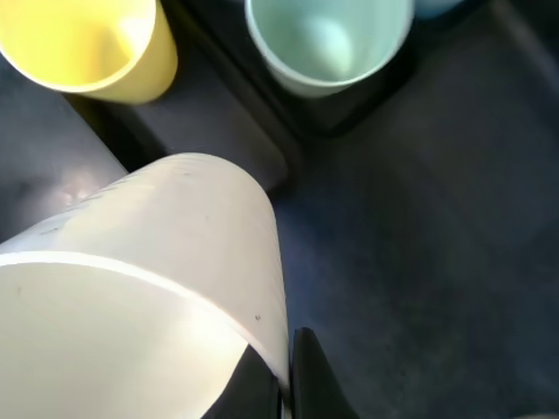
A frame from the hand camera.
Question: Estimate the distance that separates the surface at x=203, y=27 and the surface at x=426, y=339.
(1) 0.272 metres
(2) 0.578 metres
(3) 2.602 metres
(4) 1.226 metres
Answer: 1

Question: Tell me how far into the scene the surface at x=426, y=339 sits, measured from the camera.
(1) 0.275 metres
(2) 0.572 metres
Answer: 1

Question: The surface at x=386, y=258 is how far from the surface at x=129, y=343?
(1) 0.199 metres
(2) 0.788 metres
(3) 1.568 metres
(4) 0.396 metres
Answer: 1

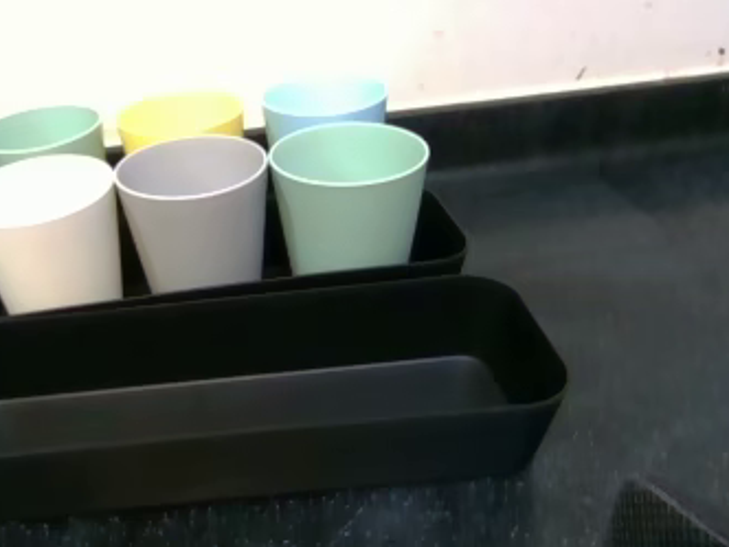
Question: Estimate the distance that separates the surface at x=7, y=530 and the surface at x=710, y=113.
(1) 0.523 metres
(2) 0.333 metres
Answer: 1

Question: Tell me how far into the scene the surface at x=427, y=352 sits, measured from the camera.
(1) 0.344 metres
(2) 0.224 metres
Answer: 1

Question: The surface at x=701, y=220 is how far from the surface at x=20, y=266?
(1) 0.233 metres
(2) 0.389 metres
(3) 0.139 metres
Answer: 2

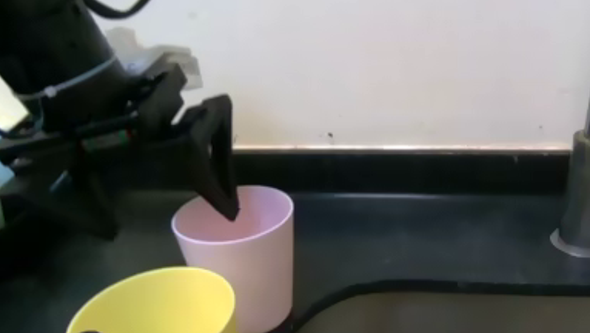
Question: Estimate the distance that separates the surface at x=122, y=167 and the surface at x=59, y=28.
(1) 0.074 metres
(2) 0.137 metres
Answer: 1

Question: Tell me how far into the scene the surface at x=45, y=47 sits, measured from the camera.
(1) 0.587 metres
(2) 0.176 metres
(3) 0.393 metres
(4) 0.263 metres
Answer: 4

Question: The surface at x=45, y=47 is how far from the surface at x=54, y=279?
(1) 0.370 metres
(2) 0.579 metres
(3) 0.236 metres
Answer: 3

